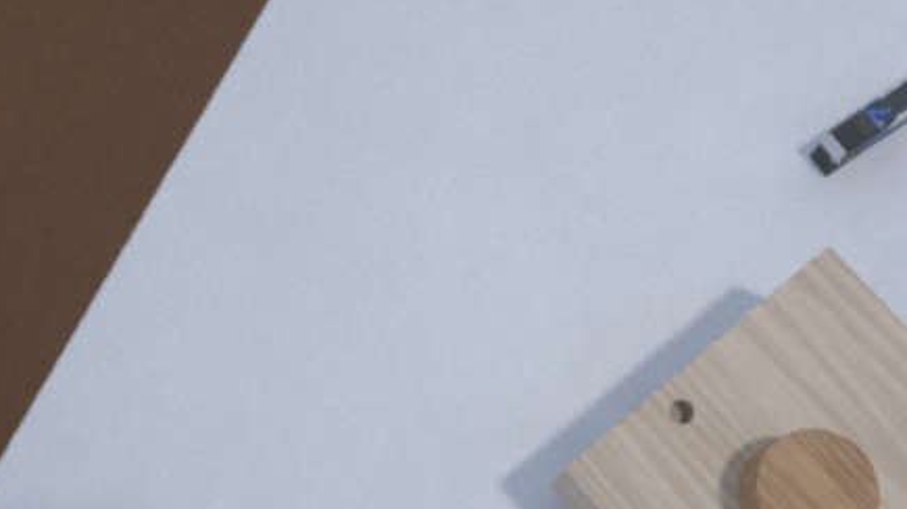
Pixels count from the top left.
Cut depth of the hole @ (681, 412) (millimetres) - 8 mm
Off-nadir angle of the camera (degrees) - 20°
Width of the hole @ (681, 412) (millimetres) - 7 mm
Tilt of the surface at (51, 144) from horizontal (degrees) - 90°
